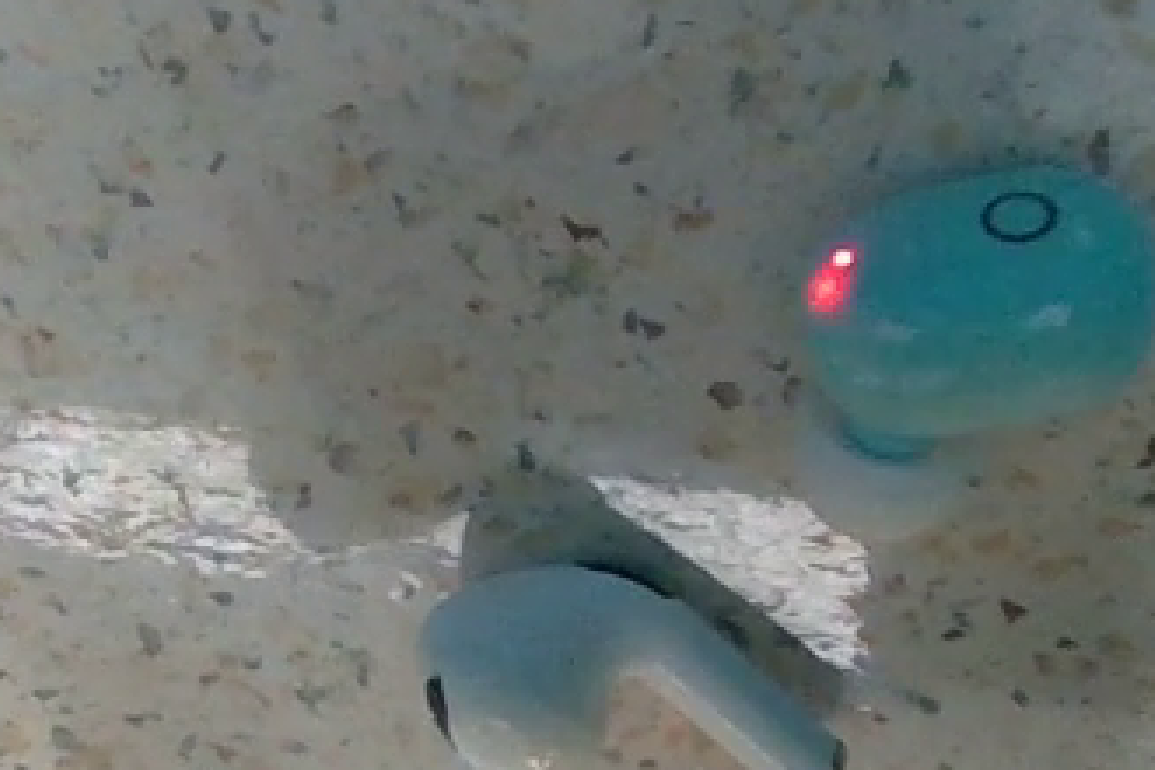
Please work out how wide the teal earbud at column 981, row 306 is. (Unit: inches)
Roughly 0.8 inches.
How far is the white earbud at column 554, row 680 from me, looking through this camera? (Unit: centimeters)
Roughly 9.7 centimeters.
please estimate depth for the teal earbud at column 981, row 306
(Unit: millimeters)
Roughly 80 millimeters.
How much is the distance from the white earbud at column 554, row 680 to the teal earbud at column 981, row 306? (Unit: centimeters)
Roughly 3.9 centimeters.
